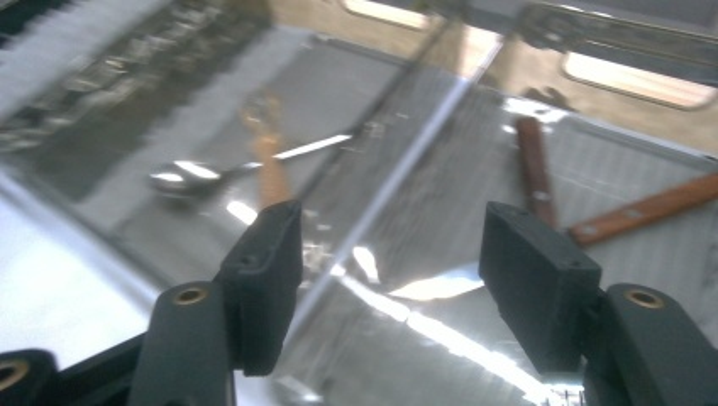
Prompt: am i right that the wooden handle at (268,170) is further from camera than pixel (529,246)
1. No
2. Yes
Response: 2. Yes

